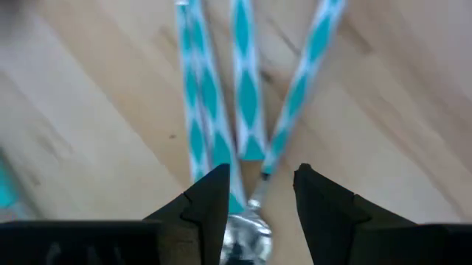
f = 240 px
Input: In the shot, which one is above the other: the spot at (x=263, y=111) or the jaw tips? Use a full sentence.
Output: In the shot, the spot at (x=263, y=111) is above the jaw tips.
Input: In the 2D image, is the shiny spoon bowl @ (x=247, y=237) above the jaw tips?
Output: No.
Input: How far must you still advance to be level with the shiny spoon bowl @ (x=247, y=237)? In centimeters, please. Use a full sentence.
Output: Along the tool axis, the shiny spoon bowl @ (x=247, y=237) sits beyond the tool tip by 1.3 centimeters.
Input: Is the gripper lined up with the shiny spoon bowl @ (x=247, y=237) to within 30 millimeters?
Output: no
